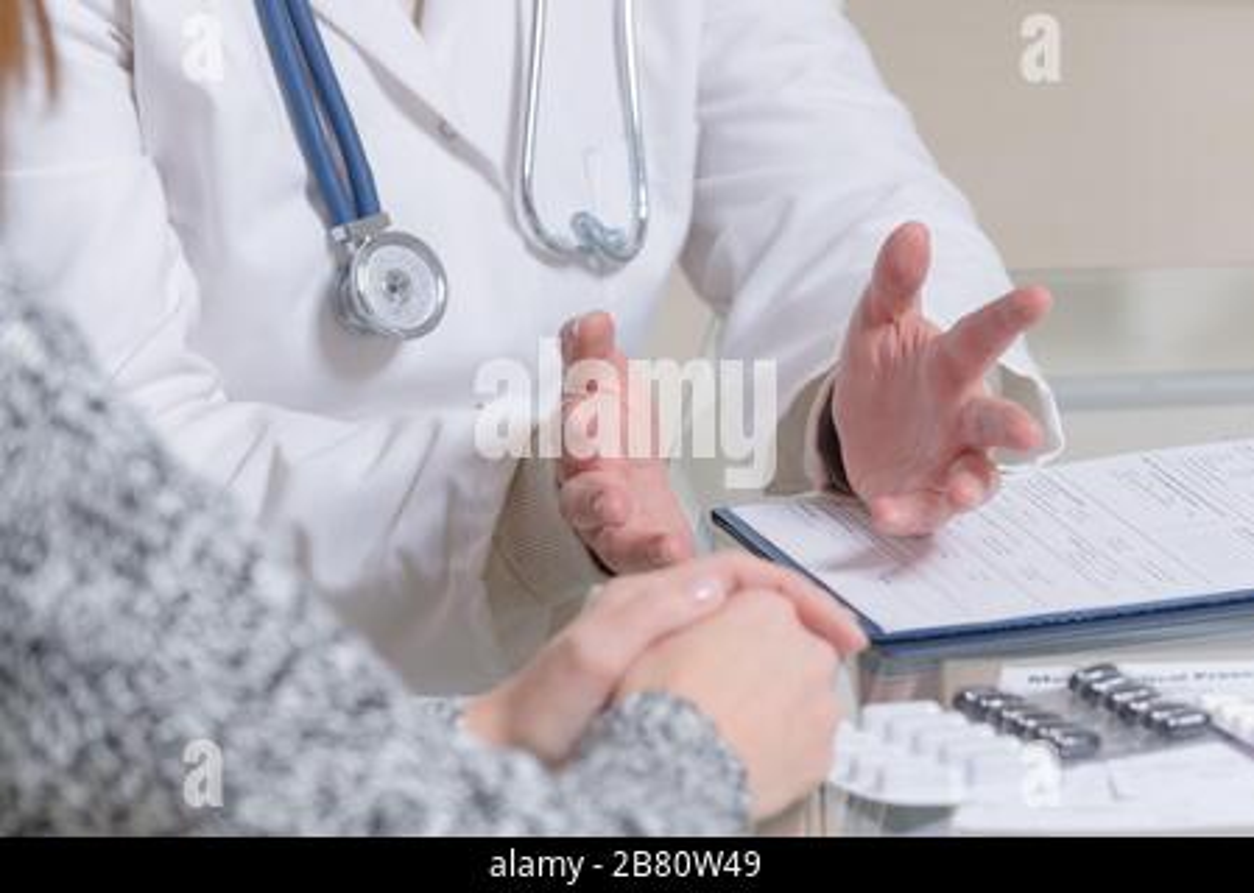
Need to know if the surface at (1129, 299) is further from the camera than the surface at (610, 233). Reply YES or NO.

YES.

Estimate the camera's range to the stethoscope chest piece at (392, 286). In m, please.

Approx. 1.17 meters.

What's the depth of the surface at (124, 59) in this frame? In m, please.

Approx. 1.17 meters.

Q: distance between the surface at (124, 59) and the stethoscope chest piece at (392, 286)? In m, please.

Approx. 0.14 meters.

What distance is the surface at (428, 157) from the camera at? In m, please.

Approx. 1.22 meters.

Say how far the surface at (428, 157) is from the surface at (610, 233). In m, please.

Approx. 0.09 meters.

